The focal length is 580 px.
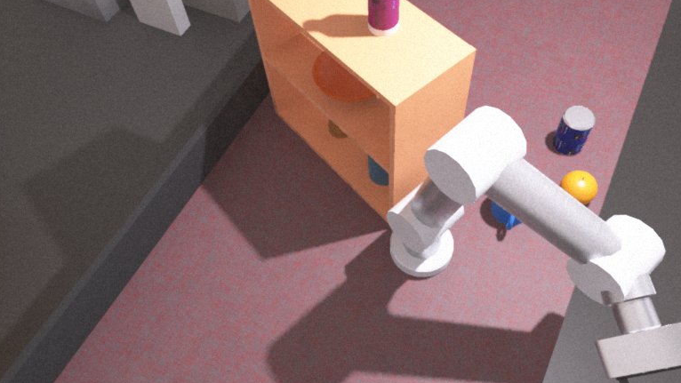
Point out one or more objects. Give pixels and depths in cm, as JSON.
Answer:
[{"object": "can", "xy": [573, 130], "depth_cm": 137.2}]

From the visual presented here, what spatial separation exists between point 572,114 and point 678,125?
130.8cm

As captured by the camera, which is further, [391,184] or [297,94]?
[297,94]

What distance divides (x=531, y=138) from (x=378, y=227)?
18.42 inches

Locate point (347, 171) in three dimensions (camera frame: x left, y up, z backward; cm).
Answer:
(-1.7, 4.9, -145.6)

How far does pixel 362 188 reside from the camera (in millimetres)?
1426

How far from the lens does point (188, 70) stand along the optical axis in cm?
274.2

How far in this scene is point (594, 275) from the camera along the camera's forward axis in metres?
0.982

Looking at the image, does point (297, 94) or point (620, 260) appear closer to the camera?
point (620, 260)

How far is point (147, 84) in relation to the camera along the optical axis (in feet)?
8.894

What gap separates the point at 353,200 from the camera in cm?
142.7

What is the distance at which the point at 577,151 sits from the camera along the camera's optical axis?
1.441 meters

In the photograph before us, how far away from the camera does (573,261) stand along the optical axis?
1004 millimetres

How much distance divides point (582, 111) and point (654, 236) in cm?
48.9

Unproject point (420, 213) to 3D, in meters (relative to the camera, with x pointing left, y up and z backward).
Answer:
(-0.154, -0.043, -1.117)

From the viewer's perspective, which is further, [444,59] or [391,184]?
[391,184]

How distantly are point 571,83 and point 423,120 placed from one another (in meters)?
0.677

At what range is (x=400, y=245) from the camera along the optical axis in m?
1.316
